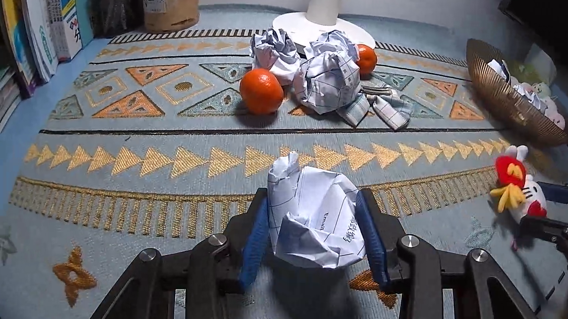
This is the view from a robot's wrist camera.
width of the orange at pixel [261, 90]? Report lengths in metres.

~0.032 meters

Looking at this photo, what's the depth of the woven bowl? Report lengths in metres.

~0.254 meters

